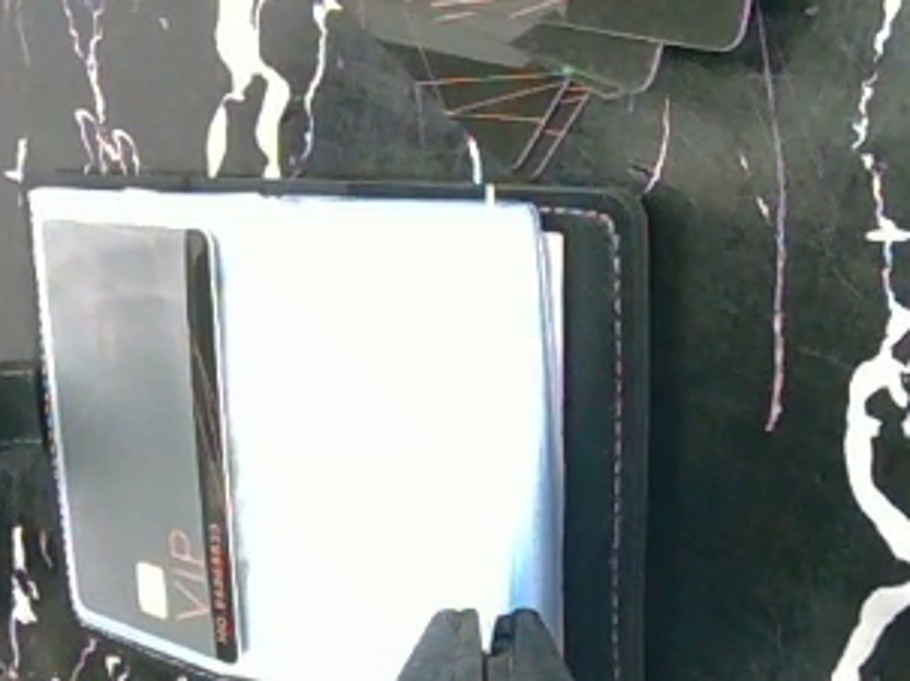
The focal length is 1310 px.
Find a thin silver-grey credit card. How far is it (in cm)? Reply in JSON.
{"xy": [122, 275], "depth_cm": 25.2}
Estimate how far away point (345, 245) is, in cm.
20.9
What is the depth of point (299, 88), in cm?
22.5
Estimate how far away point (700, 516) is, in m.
0.192
